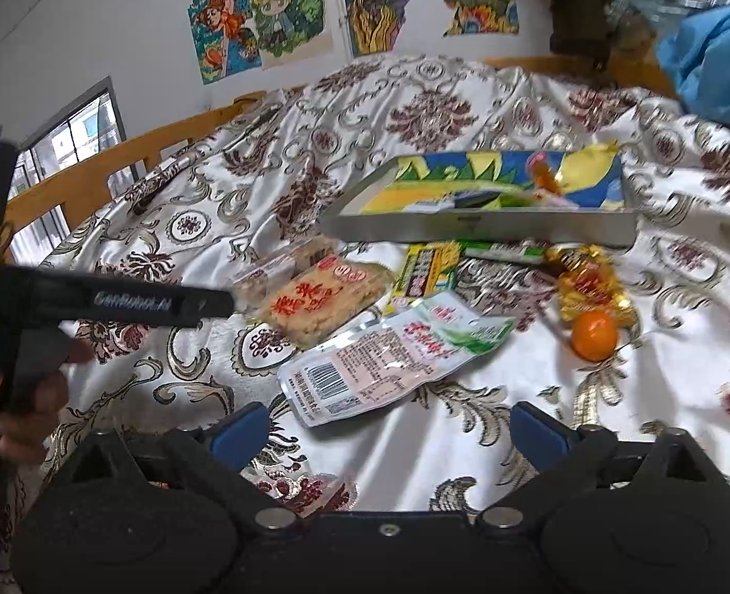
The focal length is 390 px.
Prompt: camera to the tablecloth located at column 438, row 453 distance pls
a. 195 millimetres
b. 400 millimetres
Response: a. 195 millimetres

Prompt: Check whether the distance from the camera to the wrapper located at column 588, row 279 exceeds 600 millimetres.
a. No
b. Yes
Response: a. No

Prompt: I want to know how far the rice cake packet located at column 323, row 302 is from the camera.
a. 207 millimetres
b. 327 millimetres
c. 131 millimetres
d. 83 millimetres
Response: b. 327 millimetres

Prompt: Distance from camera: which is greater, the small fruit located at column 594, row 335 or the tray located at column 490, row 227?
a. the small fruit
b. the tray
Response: b. the tray

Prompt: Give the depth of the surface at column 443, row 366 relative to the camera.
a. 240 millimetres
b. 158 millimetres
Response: a. 240 millimetres

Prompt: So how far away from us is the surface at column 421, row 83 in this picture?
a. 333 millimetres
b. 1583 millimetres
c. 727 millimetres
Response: c. 727 millimetres

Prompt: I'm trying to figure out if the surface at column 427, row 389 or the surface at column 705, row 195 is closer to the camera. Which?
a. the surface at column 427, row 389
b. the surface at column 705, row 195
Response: a. the surface at column 427, row 389

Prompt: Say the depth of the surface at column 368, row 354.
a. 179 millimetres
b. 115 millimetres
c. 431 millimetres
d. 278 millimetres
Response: d. 278 millimetres

